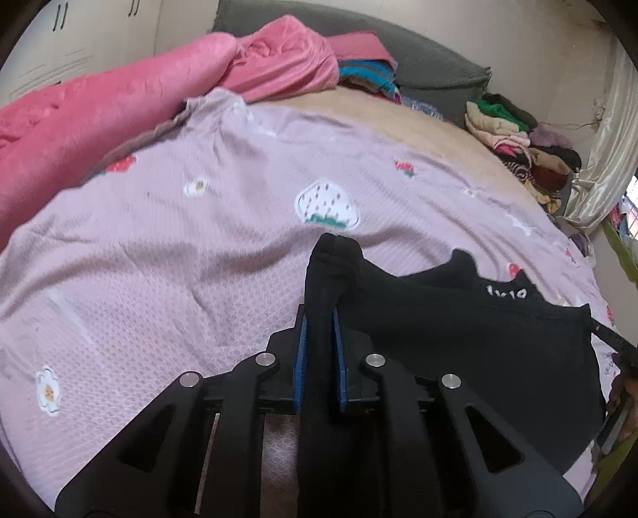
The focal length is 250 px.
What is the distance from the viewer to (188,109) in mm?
319

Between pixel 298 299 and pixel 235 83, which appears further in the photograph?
pixel 235 83

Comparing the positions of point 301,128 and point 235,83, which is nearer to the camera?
point 301,128

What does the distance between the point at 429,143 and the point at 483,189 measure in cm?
31.4

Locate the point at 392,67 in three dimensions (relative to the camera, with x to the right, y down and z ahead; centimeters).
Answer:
(45.5, -114.9, 114.5)

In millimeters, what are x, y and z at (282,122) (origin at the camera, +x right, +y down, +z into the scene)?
(-67, -241, 404)

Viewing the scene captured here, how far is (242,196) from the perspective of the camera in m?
0.228

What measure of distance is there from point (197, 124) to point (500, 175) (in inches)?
40.86

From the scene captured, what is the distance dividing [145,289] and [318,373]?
0.119 meters

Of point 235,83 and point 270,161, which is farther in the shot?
point 235,83

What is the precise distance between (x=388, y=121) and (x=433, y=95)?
111.1 cm

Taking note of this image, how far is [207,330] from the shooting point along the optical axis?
12.6 cm

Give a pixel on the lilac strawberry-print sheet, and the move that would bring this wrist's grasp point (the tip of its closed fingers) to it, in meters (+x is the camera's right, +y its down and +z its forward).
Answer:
[160, 259], offset (-0.105, -0.031, 0.008)

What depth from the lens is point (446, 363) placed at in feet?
0.400

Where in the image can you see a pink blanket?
(100,112)

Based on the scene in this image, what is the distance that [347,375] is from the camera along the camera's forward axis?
0.235 feet

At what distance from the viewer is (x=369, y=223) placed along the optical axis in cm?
21.4

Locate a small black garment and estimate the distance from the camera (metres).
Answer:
(479, 331), 0.146 metres

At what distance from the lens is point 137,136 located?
253 mm

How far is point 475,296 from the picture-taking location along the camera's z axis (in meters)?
0.180
